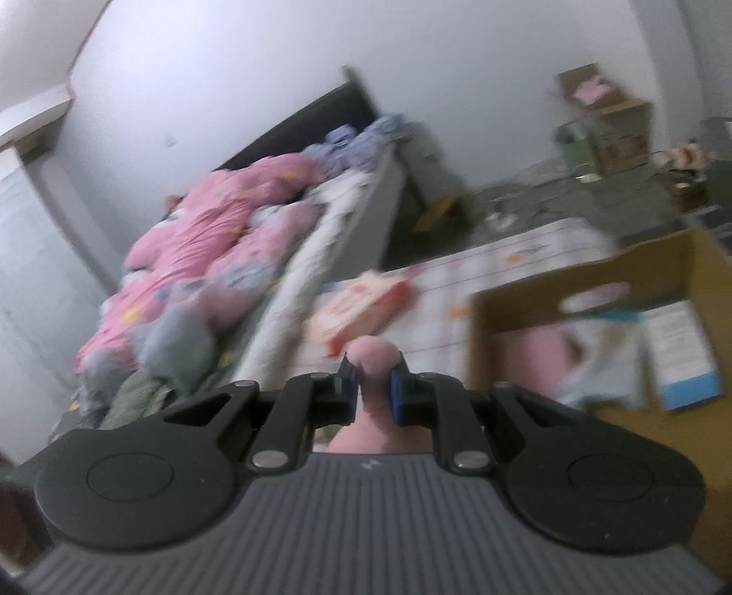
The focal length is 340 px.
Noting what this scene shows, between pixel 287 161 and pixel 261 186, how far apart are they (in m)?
0.202

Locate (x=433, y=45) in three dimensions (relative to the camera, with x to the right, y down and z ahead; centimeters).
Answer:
(29.5, -121.8, 137.0)

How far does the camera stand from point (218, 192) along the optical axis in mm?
1425

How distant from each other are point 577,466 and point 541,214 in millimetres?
1492

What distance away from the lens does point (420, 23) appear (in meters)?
1.309

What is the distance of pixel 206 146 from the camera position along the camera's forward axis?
82.15 inches

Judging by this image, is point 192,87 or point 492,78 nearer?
point 492,78

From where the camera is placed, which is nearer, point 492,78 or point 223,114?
point 492,78

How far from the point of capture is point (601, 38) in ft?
3.147

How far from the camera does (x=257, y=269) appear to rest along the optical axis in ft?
2.850

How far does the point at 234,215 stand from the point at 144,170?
6.129 feet

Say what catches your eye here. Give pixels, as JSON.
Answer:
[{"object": "bed", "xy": [320, 220]}, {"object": "pink plush toy", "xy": [373, 357]}]

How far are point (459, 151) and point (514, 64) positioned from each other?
58.5 centimetres

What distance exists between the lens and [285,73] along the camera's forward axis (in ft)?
5.453

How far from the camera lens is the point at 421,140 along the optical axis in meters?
1.706

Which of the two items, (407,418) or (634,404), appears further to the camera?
(634,404)

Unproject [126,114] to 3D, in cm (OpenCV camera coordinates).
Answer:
(-211.1, -145.9, 200.8)

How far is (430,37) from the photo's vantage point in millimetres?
1346
